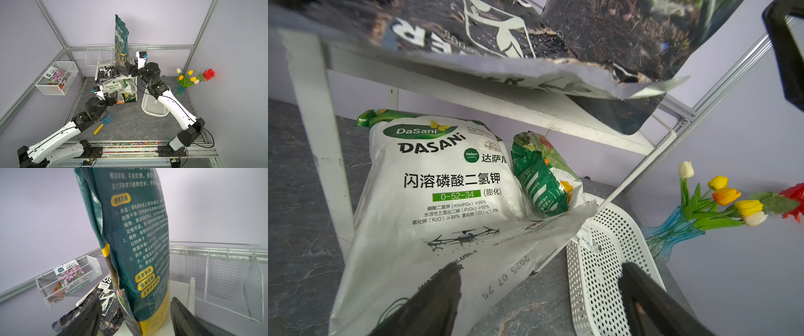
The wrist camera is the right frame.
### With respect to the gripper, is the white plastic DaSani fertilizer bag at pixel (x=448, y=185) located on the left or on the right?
left

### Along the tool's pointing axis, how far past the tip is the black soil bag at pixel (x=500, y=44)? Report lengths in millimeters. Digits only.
81

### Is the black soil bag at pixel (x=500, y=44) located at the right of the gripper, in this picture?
No

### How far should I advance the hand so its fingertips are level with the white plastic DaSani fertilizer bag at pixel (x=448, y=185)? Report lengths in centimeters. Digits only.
11.7

